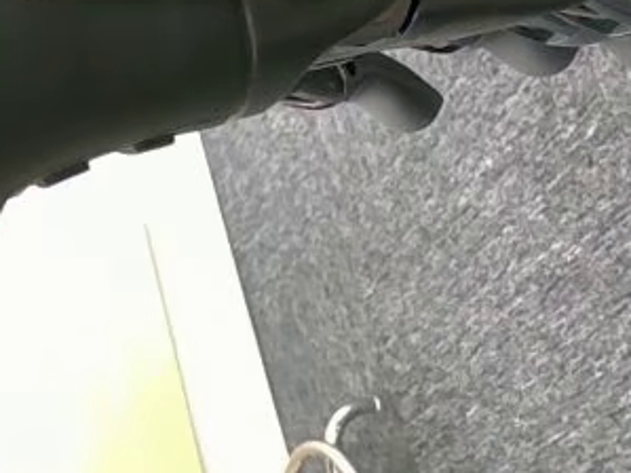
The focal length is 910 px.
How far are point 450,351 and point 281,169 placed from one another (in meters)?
0.44

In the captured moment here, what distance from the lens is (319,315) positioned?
1.23 meters

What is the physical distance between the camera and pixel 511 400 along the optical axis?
2.888ft

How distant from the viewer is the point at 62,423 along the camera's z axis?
1.17 metres

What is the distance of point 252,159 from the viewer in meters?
1.39

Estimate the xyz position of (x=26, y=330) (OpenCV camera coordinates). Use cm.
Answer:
(-33.3, 11.5, 118.8)

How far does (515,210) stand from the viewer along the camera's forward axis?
869mm

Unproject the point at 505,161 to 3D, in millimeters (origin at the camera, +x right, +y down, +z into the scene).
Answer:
(185, -74, 881)

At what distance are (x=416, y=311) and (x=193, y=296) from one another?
41.7 cm

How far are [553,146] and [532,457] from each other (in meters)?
0.30

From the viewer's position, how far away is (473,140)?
3.035 feet

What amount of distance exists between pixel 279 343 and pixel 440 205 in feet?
1.44

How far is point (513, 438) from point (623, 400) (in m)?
0.16

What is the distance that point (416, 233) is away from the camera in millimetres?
1023

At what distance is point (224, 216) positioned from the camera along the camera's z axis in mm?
1483

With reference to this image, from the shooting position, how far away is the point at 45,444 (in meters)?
1.15

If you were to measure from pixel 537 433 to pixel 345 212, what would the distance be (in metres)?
0.42

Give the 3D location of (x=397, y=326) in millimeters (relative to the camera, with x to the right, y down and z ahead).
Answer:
(97, 104, 1059)
